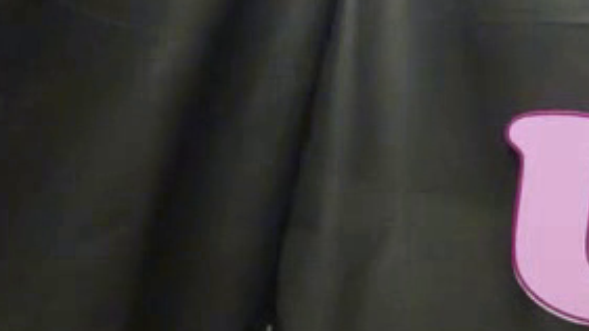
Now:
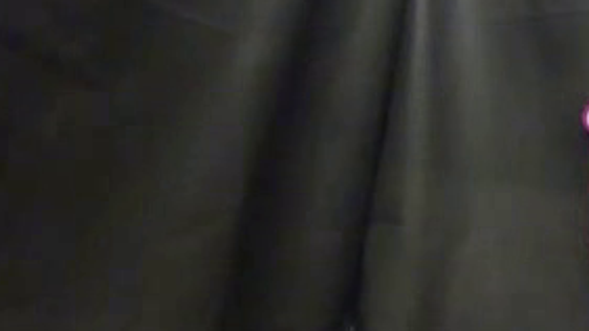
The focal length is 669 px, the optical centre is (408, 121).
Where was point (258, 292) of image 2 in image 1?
[167, 297]
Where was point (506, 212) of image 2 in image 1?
[422, 224]
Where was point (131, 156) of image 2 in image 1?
[35, 161]
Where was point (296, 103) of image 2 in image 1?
[212, 107]
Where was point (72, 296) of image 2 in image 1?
out of view
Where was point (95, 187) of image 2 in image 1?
out of view
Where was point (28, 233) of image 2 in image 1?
out of view
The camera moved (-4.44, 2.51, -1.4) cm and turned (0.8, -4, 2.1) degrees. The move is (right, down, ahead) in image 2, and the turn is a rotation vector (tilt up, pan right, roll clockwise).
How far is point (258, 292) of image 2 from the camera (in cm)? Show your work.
Same point in image 1: (167, 297)
Lens distortion: too large to triangulate
Estimated depth ≈ 73.5 cm
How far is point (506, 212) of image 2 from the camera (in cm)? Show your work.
Same point in image 1: (422, 224)
Lens distortion: too large to triangulate
Estimated depth ≈ 85.4 cm
